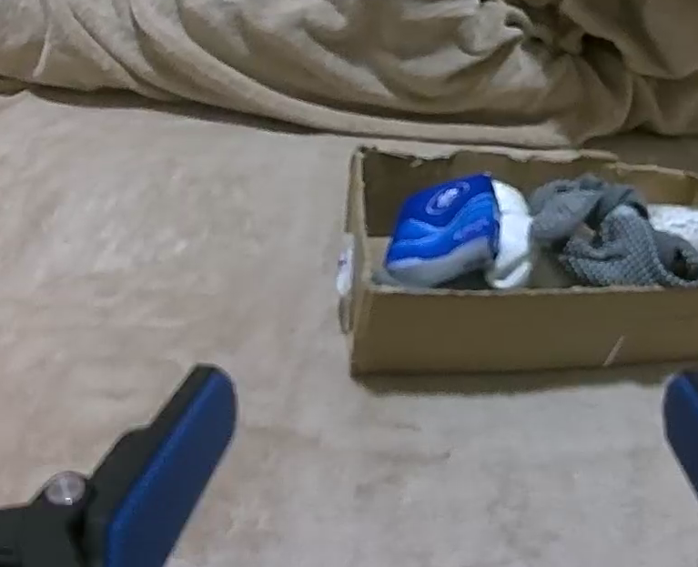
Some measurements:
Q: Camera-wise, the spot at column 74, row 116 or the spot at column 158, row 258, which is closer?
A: the spot at column 158, row 258
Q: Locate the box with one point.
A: column 560, row 309
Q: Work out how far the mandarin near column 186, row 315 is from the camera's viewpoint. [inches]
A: not in this picture
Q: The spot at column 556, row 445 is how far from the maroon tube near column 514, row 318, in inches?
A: no maroon tube in this image
